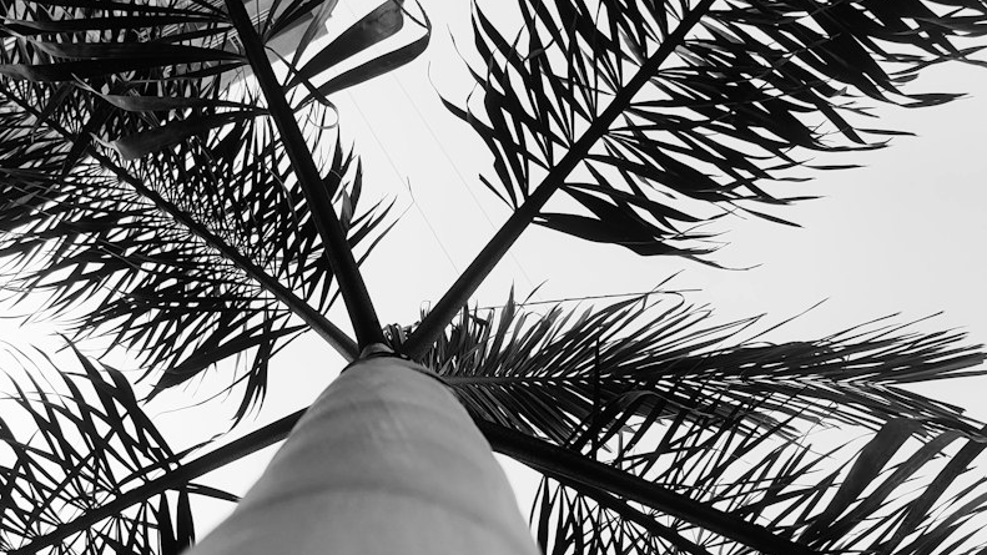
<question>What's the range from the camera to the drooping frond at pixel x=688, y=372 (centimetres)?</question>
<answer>Approximately 369.5cm</answer>
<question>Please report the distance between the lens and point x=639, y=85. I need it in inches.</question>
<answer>Approximately 138.5in</answer>
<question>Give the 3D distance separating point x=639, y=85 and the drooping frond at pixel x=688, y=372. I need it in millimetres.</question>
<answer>Approximately 842mm</answer>
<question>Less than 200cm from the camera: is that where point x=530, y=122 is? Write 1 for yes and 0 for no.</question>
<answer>0</answer>
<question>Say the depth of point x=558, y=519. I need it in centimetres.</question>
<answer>Approximately 374.7cm</answer>
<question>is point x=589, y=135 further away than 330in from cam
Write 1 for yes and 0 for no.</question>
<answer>0</answer>
